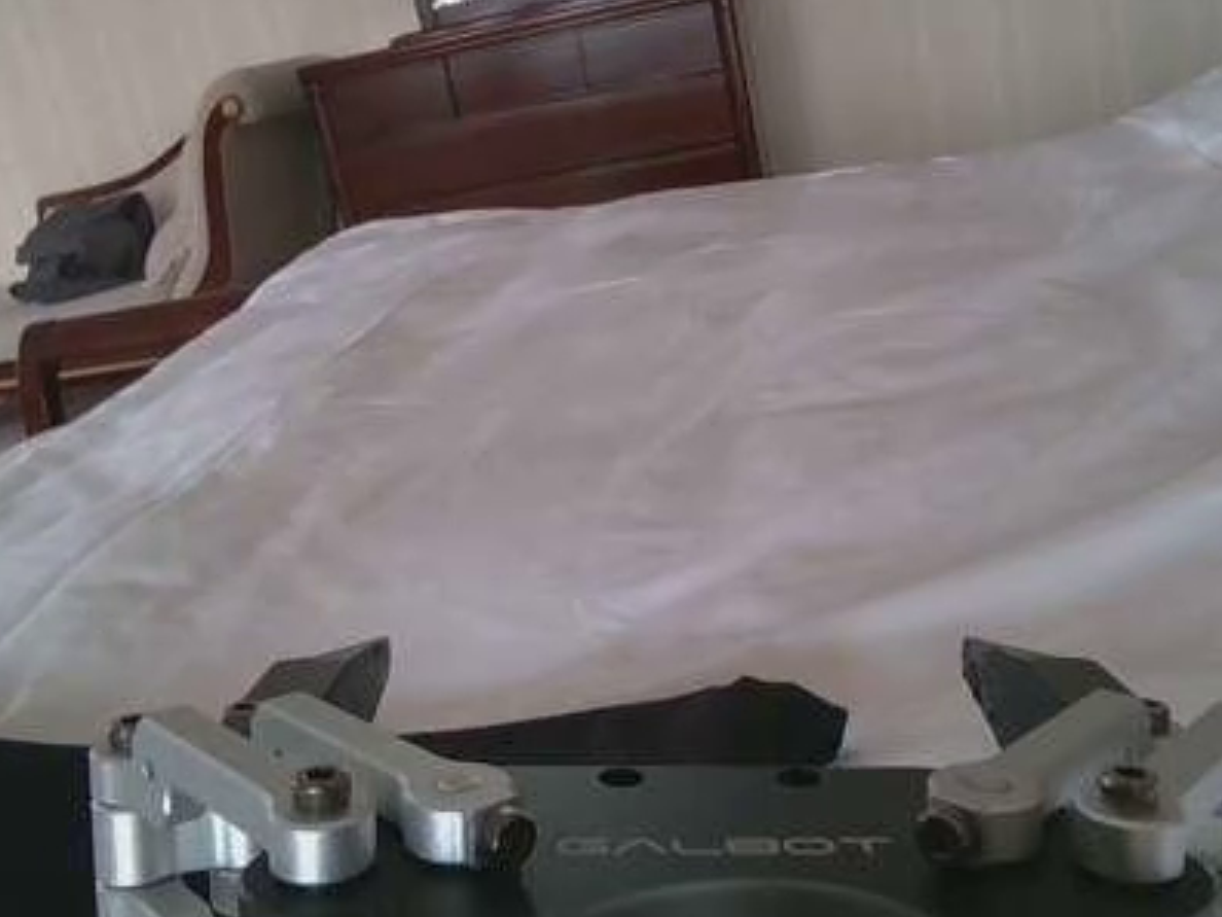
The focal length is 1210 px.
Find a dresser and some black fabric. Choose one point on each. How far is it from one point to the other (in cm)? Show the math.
Dresser: at (612, 97), depth ≈ 311.1 cm
Black fabric: at (84, 251), depth ≈ 338.1 cm
Difference across the image ≈ 153.2 cm
Depth difference = 338.1 − 311.1 = 27.0 cm
Total distance = √(difference across the image² + depth difference²) = √(153.2² + 27.0²) = 155.6 cm
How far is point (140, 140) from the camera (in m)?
3.84
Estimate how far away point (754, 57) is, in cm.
349.7
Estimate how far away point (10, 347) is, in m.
3.25
